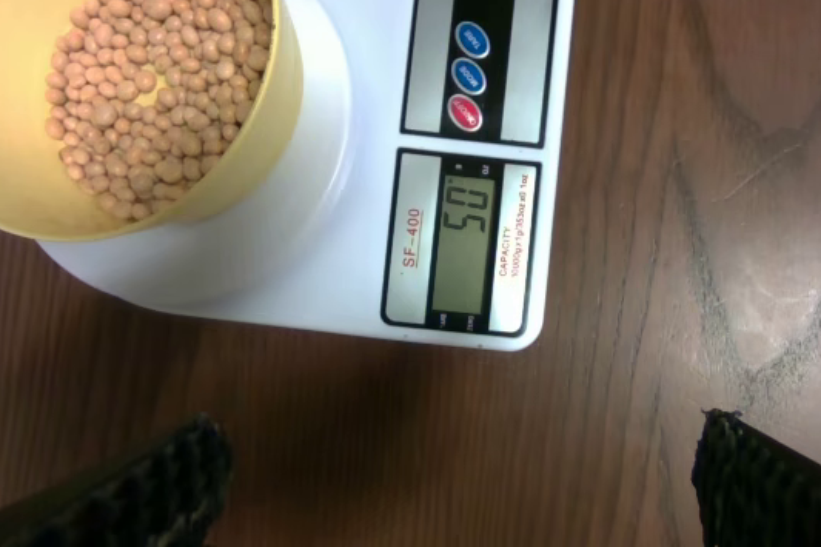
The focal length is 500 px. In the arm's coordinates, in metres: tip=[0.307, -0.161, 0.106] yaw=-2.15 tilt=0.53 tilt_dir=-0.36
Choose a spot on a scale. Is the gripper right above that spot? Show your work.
Scale: at (382, 245)
Spot straight below the gripper: (498, 368)
Error right in the picture ≈ -0.044 m
Error up in the picture ≈ 0.049 m
Picture right, in the arm's axes = (cos(yaw), sin(yaw)) = (cos(-2.15), sin(-2.15)) = (-0.547, -0.837)
Picture up, in the arm's axes = (-sin(yaw), cos(yaw)) = (0.837, -0.547)
Move = error right * picture right + error up * picture up = -0.044 * (-0.547, -0.837) + 0.049 * (0.837, -0.547) = (0.065, 0.010) m
Target = tip + move = (0.307, -0.161) + (0.065, 0.010) = (0.372, -0.151) m
Length of the move = sqrt(0.065^2 + 0.010^2) = 0.066 m
Lined up (within 0.02 m)? 0.066 >= 0.02, so no
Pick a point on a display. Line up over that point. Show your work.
Display: at (469, 191)
Spot straight below the gripper: (498, 368)
Error right in the picture ≈ -0.010 m
Error up in the picture ≈ 0.071 m
Picture right, in the arm's axes = (cos(yaw), sin(yaw)) = (cos(-2.15), sin(-2.15)) = (-0.547, -0.837)
Picture up, in the arm's axes = (-sin(yaw), cos(yaw)) = (0.837, -0.547)
Move = error right * picture right + error up * picture up = -0.010 * (-0.547, -0.837) + 0.071 * (0.837, -0.547) = (0.065, -0.030) m
Target = tip + move = (0.307, -0.161) + (0.065, -0.030) = (0.372, -0.191) m
Length of the move = sqrt(0.065^2 + (-0.030)^2) = 0.072 m
Lined up before the move (within 0.02 m)? 0.072 >= 0.02, so no
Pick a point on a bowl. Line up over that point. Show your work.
Bowl: at (26, 199)
Spot straight below the gripper: (498, 368)
Error right in the picture ≈ -0.146 m
Error up in the picture ≈ 0.060 m
Picture right, in the arm's axes = (cos(yaw), sin(yaw)) = (cos(-2.15), sin(-2.15)) = (-0.547, -0.837)
Picture up, in the arm's axes = (-sin(yaw), cos(yaw)) = (0.837, -0.547)
Move = error right * picture right + error up * picture up = -0.146 * (-0.547, -0.837) + 0.060 * (0.837, -0.547) = (0.130, 0.089) m
Target = tip + move = (0.307, -0.161) + (0.130, 0.089) = (0.437, -0.072) m
Length of the move = sqrt(0.130^2 + 0.089^2) = 0.158 m
Lined up before the move (within 0.02 m)? 0.158 >= 0.02, so no
